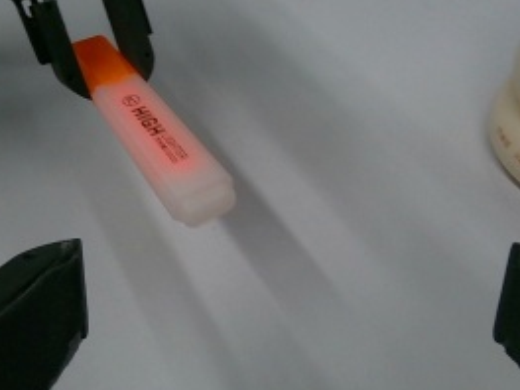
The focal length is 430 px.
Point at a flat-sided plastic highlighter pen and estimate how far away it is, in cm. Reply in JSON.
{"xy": [190, 180], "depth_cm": 15.1}
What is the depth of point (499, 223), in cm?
20.9
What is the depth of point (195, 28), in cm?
32.3
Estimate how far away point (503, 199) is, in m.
0.215
